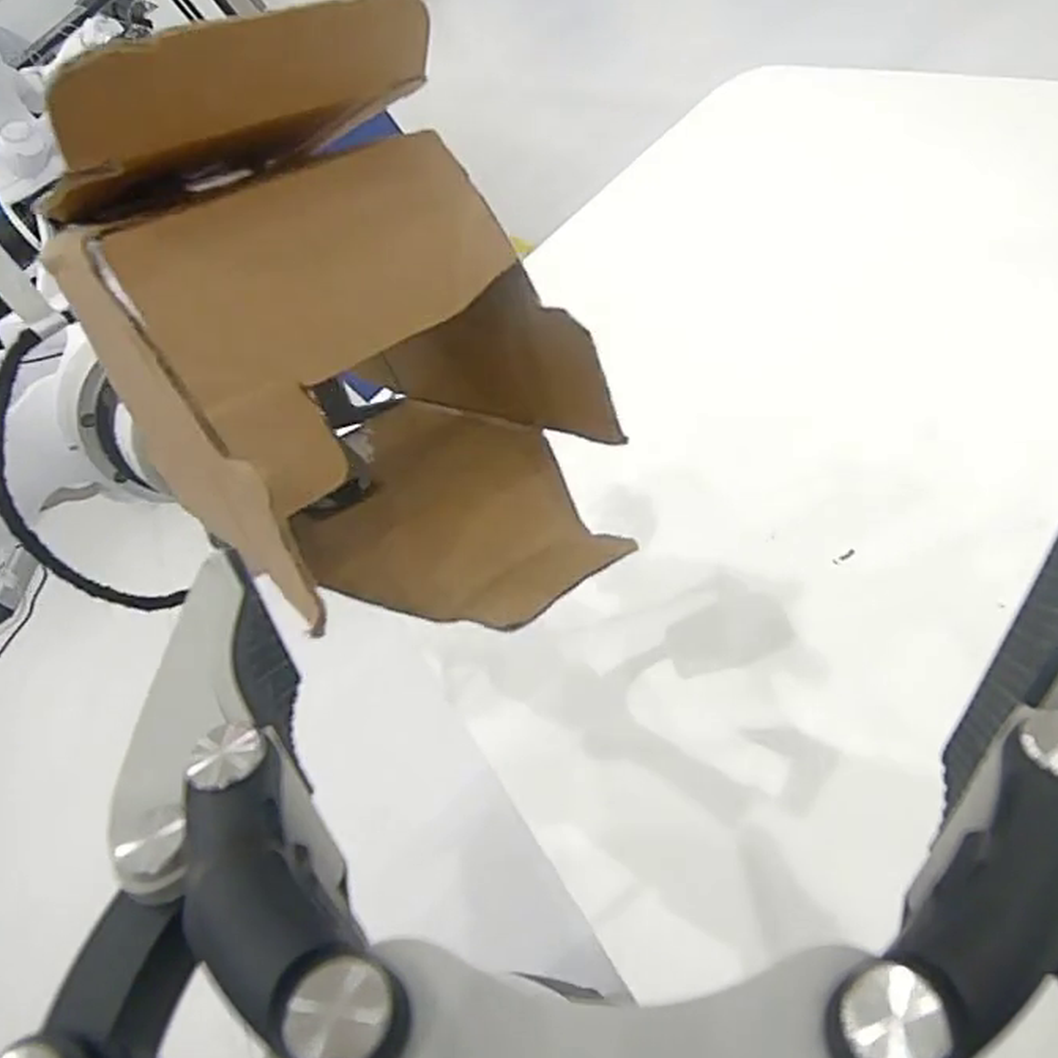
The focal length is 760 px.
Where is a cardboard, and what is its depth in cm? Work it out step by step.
Position in the image: (230, 267)
Endpoints: (182, 30), (481, 622)
Size in pixels = √((481 − 182)² + (622 − 30)²) = 663 px
Real size ≈ 13.5 cm
Depth = focal length × real size / size in pixels = 760 × 13.5 / 663 = 15.5 cm
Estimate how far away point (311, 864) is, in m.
0.079
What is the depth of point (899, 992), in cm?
5.5
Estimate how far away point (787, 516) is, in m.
0.413
